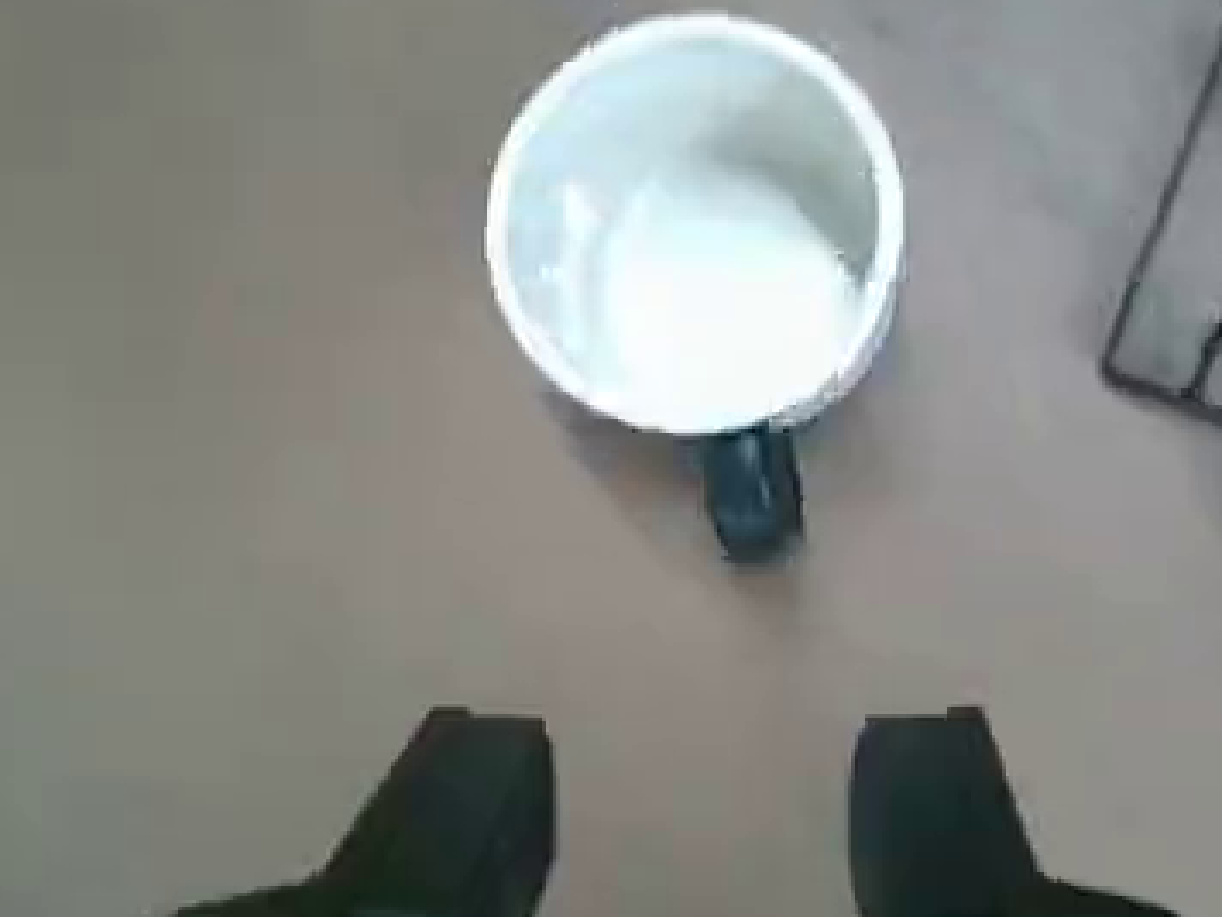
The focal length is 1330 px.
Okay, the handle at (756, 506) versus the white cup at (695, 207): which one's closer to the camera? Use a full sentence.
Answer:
In the depth comparison of the handle at (756, 506) and the white cup at (695, 207), the closer one is the handle.
